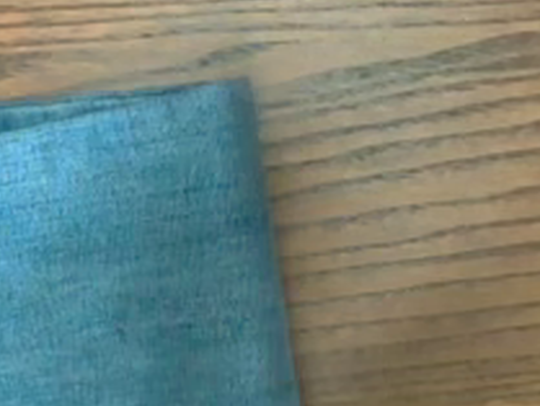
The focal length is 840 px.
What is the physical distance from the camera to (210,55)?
10.50 inches

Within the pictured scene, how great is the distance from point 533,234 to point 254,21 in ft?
0.36

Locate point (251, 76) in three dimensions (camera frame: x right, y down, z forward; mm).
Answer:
(-5, -39, 267)

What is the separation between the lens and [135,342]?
10.63 inches

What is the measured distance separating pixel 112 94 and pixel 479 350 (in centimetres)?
14.3

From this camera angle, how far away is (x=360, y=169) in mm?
269

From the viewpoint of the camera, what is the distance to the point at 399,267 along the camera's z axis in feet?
0.89

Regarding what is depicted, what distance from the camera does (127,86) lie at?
0.875 feet

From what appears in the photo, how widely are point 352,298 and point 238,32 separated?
91 mm

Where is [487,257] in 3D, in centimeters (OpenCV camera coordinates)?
(7.1, 1.8, 27.1)

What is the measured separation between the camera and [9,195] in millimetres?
267

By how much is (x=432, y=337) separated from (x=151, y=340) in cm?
9.2

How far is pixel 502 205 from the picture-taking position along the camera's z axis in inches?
10.63

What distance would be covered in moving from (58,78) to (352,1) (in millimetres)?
94

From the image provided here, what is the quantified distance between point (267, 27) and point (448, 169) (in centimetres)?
7.2

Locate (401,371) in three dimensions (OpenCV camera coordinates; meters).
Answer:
(0.044, 0.056, 0.272)

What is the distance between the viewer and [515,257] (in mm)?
271

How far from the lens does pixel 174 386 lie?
0.27 metres
